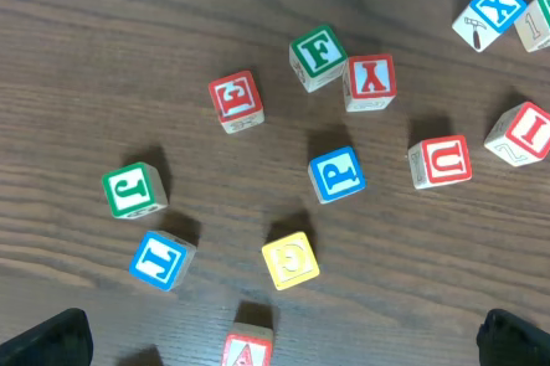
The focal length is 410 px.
If the robot must leave behind whichever item appears nearer the bottom of the photo, which of the yellow cube at [287, 252] or the green-lettered cube at [133, 183] does it take? Format: JSON
Answer:
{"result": "the green-lettered cube"}
If the camera were centred on the yellow cube at [287, 252] and should pan to centre the green-lettered cube at [133, 183], which pan direction would be an error, left or right? Format: JSON
Answer:
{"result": "right"}
Which side of the red-lettered cube at [232, 89], left or right from the camera's view, can a gripper come in from sideways with no risk of bumping the green-lettered cube at [133, 183]? Format: JSON
Answer:
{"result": "right"}
